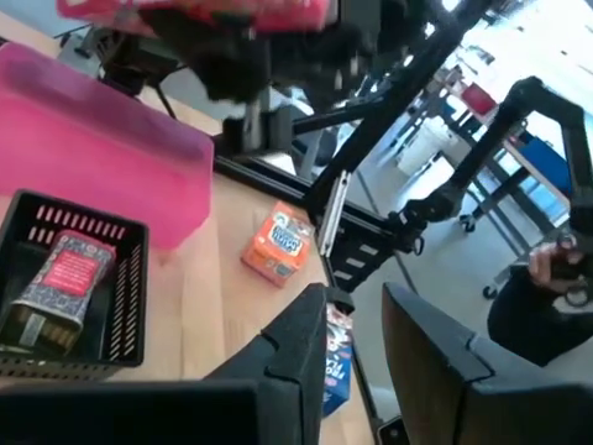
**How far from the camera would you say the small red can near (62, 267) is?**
29.1 cm.

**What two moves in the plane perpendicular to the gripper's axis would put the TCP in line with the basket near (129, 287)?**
Left 17.5 cm; down 11.5 cm.

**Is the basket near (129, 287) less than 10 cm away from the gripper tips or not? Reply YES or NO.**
NO.

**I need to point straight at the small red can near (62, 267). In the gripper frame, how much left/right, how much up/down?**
Left 19.6 cm; down 7.2 cm.

